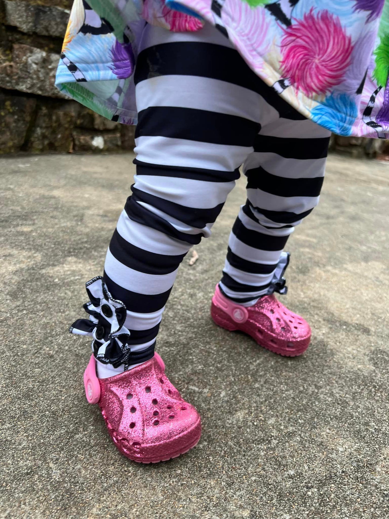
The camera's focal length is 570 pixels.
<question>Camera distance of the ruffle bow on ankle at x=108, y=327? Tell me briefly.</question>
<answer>It's 0.527 m away.</answer>
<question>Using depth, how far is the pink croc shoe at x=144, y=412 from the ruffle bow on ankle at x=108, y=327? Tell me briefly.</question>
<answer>I'd say 0.090 m.</answer>
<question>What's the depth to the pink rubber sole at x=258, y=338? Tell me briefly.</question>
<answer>It's roughly 0.725 m from the lens.</answer>
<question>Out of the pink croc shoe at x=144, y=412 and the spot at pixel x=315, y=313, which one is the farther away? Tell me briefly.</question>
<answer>Farther: the spot at pixel x=315, y=313</answer>
